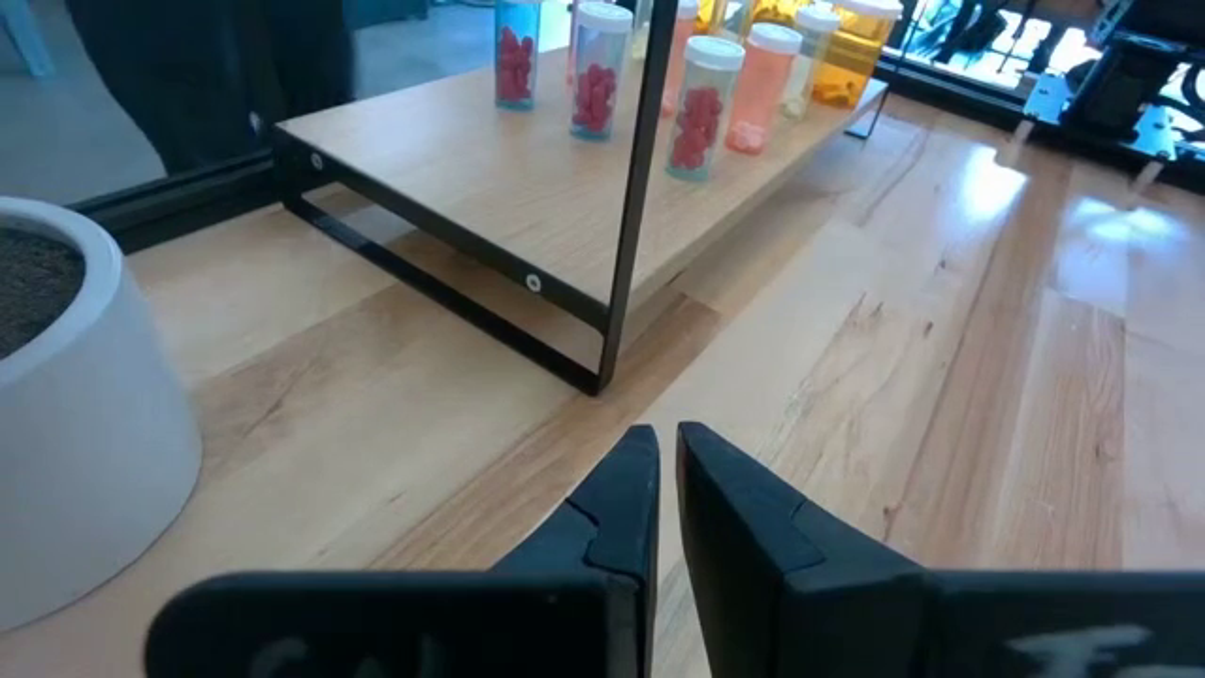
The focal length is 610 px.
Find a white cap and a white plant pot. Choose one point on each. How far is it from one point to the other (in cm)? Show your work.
White cap: at (712, 53), depth: about 24.8 cm
White plant pot: at (98, 424), depth: about 14.3 cm
Offset in the image plane: about 21.4 cm
Depth offset = 24.8 - 14.3 = 10.5 cm
Straight-line distance = sqrt(offset in the image plane^2 + depth offset^2) = sqrt(21.4^2 + 10.5^2) = 23.8 cm
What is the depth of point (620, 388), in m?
0.248
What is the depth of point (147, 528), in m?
0.166
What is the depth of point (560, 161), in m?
0.292
